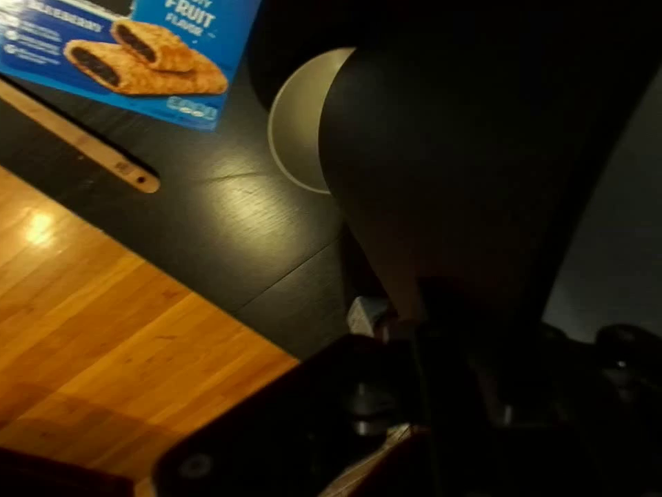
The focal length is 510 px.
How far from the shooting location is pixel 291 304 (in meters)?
0.773

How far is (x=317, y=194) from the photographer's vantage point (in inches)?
25.64

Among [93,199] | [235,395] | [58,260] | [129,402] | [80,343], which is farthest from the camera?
[235,395]

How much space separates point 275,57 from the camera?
0.525m

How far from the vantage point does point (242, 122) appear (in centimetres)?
56.1

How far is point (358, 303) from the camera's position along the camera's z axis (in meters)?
0.779

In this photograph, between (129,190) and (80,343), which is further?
(80,343)

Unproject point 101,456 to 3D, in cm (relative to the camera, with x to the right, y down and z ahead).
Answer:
(-92.7, 84.2, 209.2)

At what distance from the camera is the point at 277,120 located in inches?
20.23

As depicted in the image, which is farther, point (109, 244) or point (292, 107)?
point (109, 244)

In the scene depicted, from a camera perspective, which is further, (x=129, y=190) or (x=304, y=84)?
(x=129, y=190)

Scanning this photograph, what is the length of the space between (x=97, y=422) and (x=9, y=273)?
782 mm

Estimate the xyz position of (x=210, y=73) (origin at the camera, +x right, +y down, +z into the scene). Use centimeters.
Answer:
(-11.1, -16.2, 47.6)

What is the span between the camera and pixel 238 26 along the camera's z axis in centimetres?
45.7

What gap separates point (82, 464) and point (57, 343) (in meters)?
0.736

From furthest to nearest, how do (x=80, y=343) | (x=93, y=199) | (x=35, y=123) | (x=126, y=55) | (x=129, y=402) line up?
(x=129, y=402)
(x=80, y=343)
(x=93, y=199)
(x=35, y=123)
(x=126, y=55)

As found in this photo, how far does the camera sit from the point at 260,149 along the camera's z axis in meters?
0.589

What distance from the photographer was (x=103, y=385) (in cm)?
183.0

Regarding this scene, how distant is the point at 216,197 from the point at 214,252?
0.087 metres

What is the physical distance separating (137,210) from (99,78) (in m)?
0.178

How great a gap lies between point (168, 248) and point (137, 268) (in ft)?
3.227

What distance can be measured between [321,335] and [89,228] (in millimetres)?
871

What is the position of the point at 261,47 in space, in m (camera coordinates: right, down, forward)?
(-0.069, -0.201, 0.513)
